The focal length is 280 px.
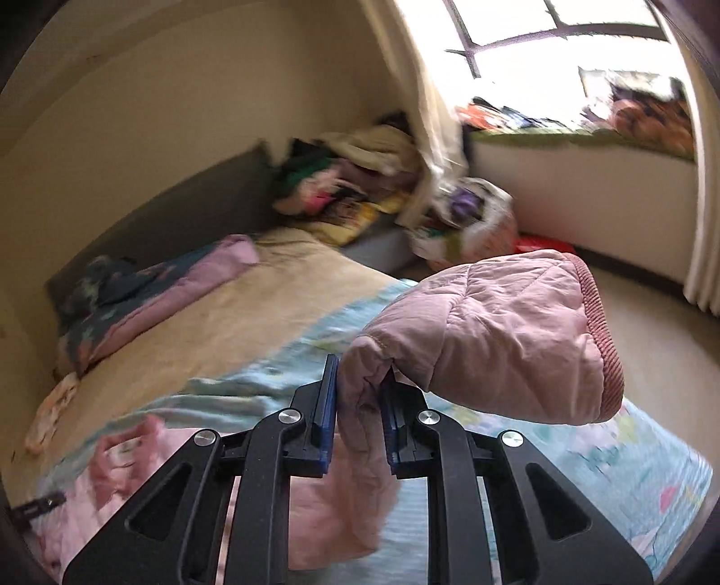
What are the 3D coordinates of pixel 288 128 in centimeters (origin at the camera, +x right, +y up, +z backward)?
(-55.4, 132.6, -187.2)

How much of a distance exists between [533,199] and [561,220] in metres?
0.19

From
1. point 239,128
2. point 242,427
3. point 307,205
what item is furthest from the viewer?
point 239,128

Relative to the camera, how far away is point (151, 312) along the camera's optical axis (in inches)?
37.59

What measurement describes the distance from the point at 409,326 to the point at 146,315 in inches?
49.84

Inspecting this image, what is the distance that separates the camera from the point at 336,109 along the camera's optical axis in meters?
1.96

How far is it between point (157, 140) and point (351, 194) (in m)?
1.64

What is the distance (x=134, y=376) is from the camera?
0.62m

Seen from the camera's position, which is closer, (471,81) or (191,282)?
(191,282)

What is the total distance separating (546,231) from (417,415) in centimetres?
149.2

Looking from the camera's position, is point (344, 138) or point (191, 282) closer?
point (191, 282)

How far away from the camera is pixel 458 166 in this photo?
140.0 centimetres

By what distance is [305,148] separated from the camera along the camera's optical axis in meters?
1.60

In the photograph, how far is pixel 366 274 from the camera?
0.69 meters

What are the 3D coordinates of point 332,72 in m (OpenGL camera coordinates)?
(-0.225, 1.947, -1.828)

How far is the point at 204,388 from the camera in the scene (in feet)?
1.46

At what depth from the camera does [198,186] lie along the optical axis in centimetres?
158.8
